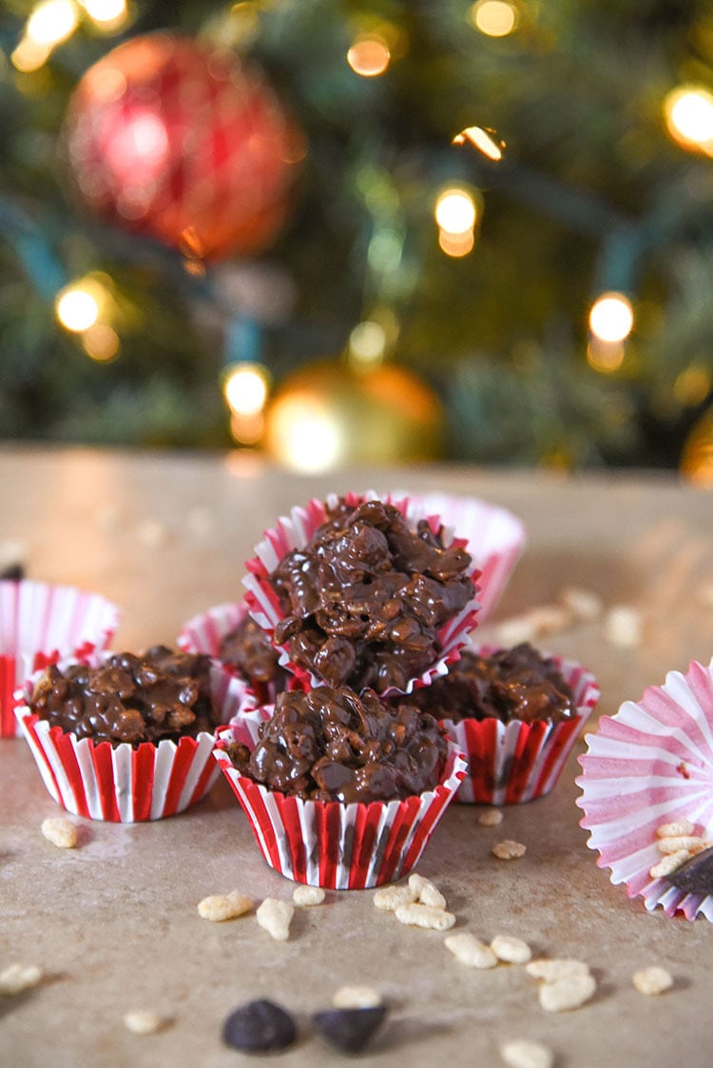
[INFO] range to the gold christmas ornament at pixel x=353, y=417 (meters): 0.608
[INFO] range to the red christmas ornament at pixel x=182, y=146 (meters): 0.567
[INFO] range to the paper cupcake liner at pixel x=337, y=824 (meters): 0.291
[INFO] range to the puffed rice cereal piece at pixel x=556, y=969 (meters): 0.278
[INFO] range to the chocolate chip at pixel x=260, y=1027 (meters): 0.261
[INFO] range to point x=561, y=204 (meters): 0.656
